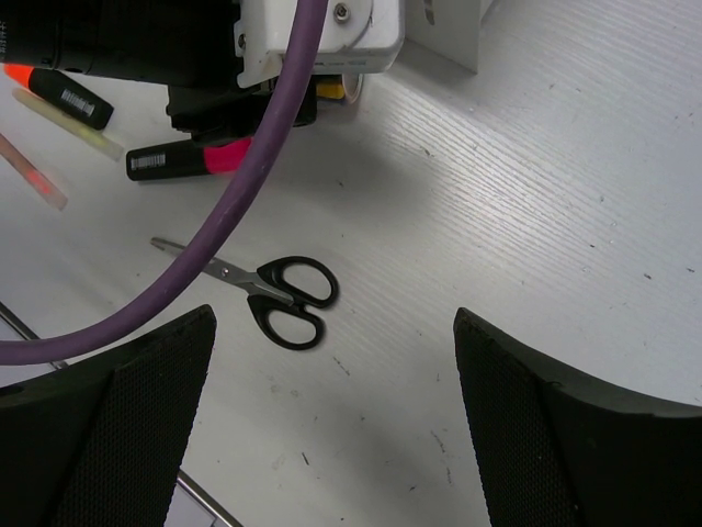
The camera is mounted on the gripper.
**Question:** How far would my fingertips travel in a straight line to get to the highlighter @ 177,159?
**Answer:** 22.7 centimeters

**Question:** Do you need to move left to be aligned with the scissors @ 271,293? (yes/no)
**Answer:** Yes

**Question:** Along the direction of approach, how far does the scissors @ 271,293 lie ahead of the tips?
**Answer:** 9.7 centimeters

